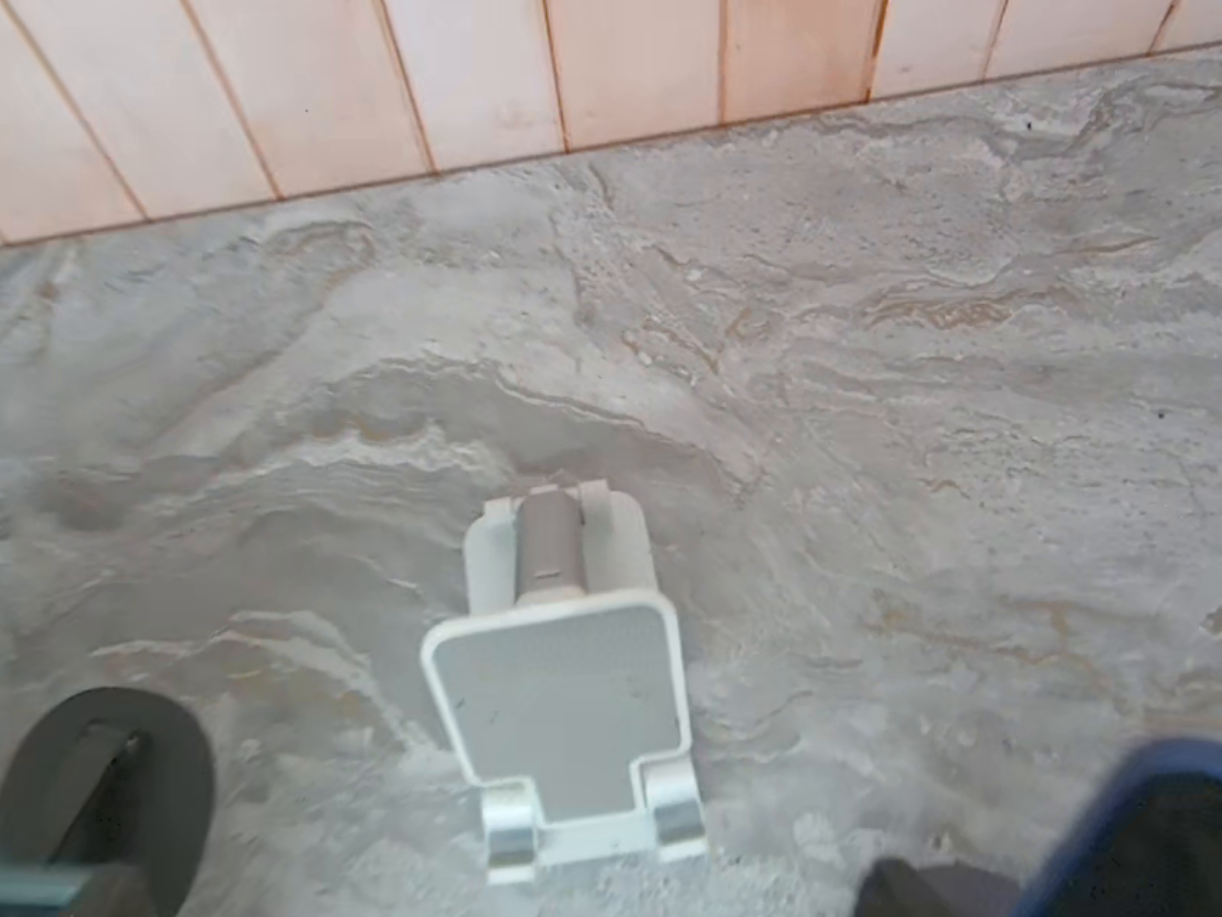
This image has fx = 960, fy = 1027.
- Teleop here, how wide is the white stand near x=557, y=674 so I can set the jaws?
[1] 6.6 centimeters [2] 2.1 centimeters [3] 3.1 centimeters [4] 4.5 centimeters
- 1
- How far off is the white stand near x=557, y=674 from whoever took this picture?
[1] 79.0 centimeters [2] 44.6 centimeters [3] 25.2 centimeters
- 3
